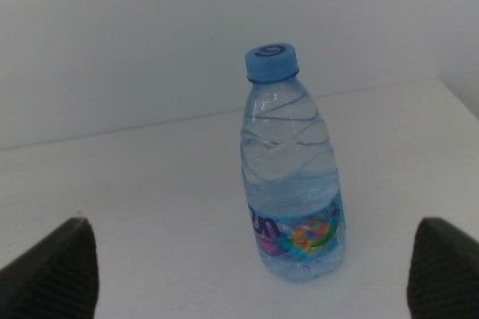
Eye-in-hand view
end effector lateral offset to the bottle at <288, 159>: right 0.03 m
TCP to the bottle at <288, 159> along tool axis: 0.20 m
